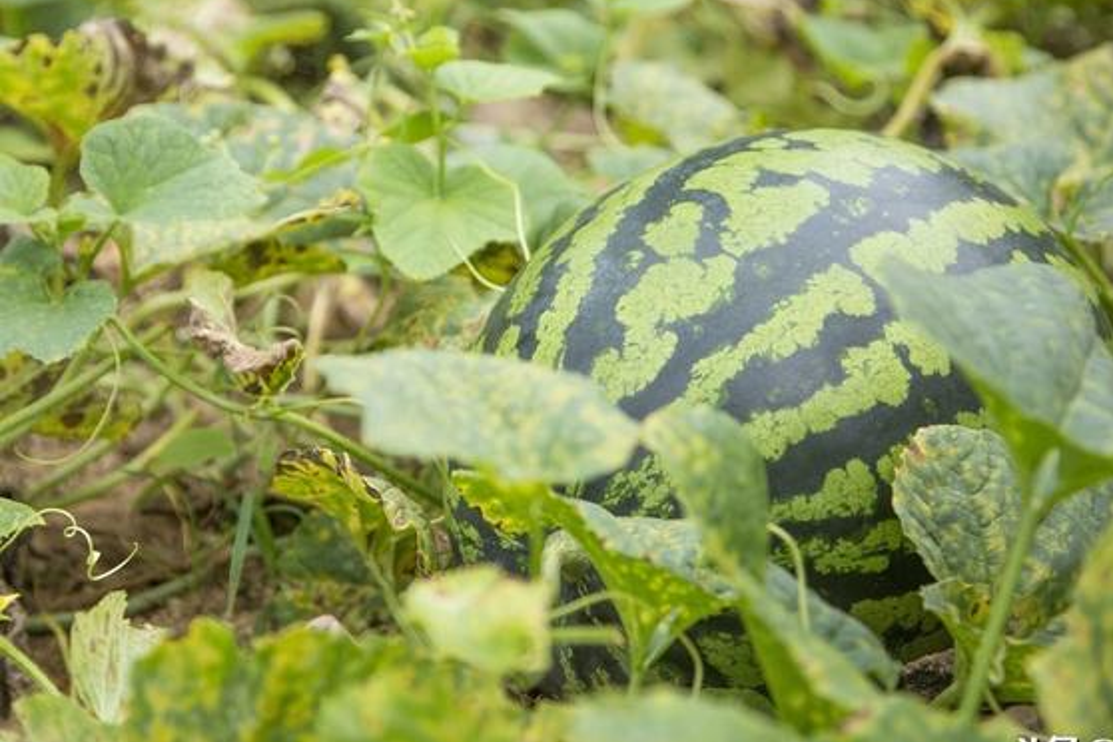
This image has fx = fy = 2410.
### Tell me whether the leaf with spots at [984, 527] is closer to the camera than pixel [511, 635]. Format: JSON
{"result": false}

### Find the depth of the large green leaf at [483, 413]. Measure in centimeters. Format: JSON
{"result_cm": 79.9}

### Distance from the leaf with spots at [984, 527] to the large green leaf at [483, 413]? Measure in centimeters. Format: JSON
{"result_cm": 25.2}

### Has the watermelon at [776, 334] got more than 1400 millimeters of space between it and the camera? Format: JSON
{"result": false}

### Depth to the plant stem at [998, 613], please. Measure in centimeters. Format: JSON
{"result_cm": 82.7}

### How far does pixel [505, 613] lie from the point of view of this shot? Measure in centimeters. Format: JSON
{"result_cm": 72.7}

